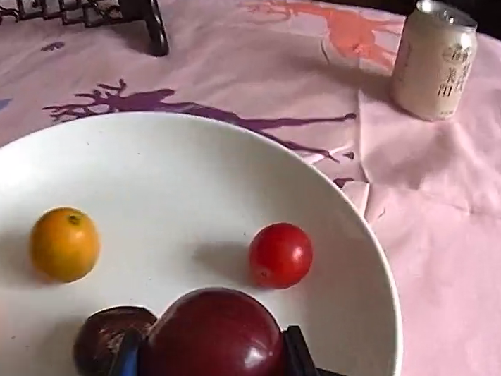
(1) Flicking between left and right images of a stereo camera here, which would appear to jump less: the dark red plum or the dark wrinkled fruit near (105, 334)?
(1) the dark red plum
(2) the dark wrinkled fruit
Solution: (2) the dark wrinkled fruit
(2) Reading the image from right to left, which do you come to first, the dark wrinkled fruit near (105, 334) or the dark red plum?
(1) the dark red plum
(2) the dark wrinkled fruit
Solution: (1) the dark red plum
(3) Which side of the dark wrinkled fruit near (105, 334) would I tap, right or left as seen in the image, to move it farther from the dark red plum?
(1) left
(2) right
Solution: (2) right
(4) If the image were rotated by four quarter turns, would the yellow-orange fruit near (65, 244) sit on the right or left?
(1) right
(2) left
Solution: (2) left
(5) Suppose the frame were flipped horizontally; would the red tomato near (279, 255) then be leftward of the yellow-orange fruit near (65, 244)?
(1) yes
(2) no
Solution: (1) yes
